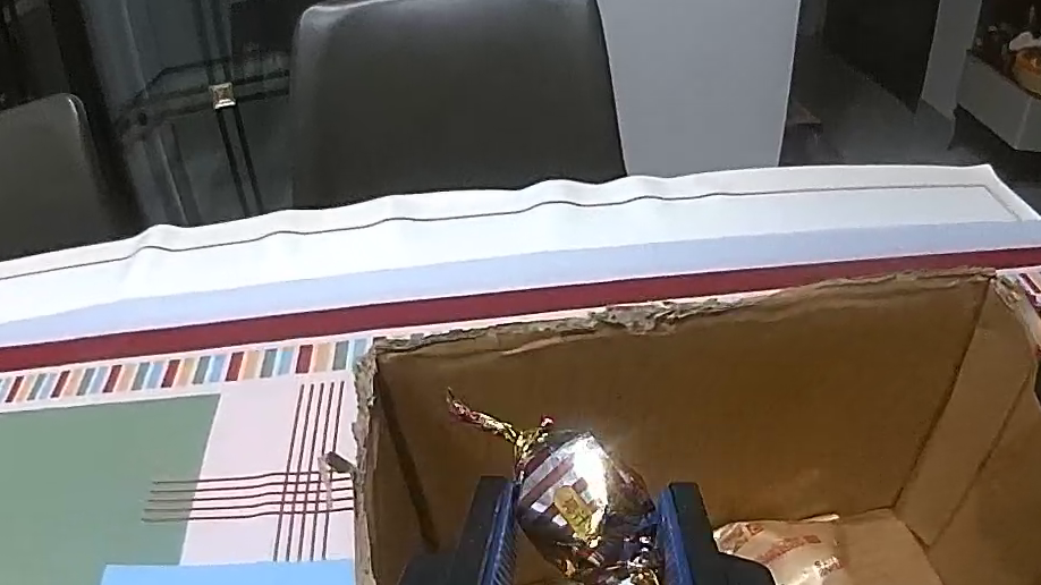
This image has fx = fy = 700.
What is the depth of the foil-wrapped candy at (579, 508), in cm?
11.9
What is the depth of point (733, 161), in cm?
142.5
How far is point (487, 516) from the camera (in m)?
0.107
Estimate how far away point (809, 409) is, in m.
0.252
